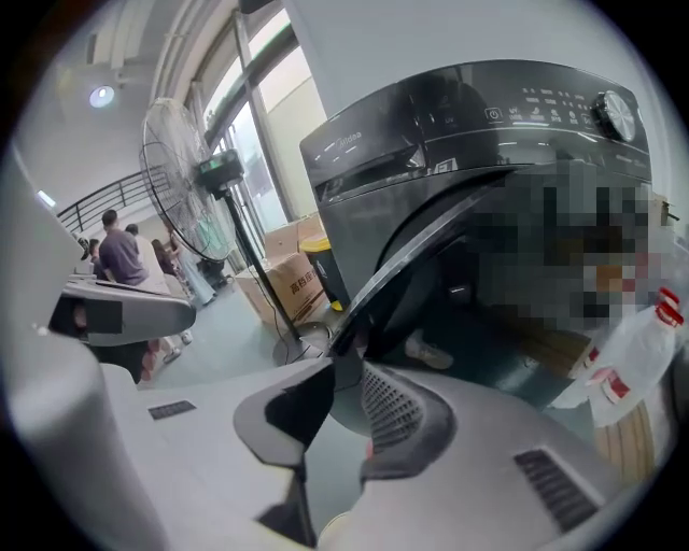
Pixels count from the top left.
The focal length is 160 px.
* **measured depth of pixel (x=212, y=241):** 236.0 cm.
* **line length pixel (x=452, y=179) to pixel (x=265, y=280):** 85.9 cm.
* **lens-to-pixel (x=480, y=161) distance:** 13.0 cm.
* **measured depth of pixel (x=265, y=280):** 79.6 cm.
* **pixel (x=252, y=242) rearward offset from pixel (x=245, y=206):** 41.9 cm.
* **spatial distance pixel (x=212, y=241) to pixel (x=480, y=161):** 341.7 cm.
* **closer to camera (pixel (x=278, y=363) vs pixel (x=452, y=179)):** Pixel (x=452, y=179).
